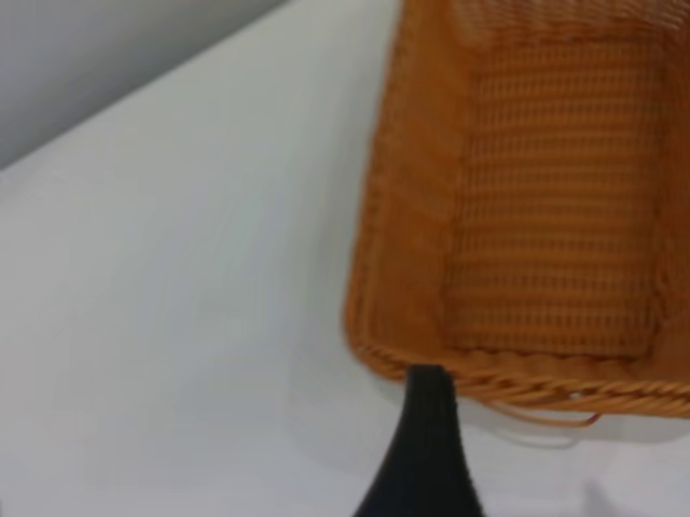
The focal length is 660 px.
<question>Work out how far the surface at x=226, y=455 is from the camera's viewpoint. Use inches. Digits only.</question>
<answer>19.9</answer>
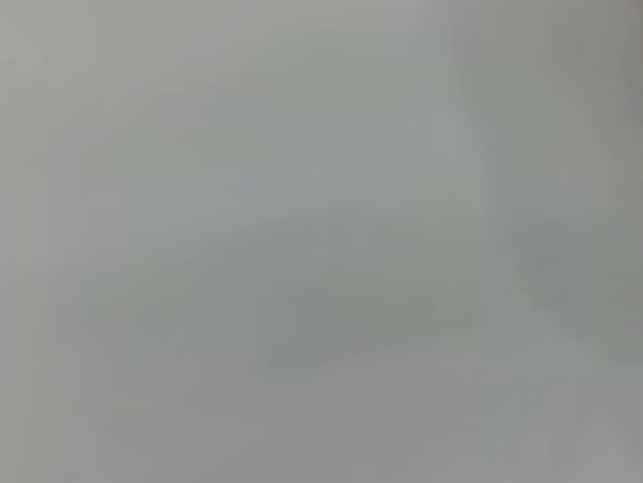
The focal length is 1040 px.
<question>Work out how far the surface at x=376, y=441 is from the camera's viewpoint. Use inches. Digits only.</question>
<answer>13.9</answer>
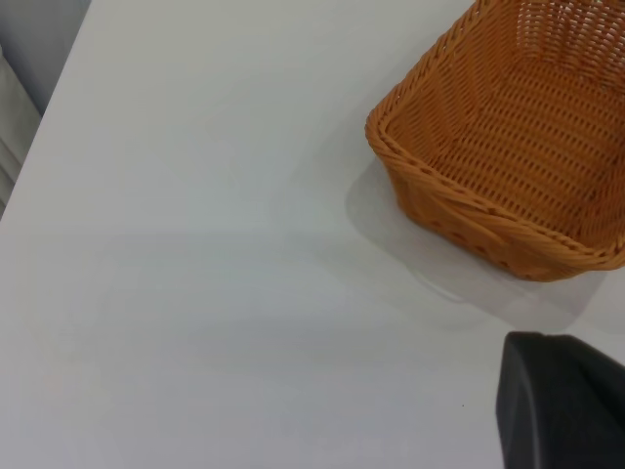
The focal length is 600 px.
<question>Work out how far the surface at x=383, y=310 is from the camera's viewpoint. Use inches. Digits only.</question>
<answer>19.5</answer>
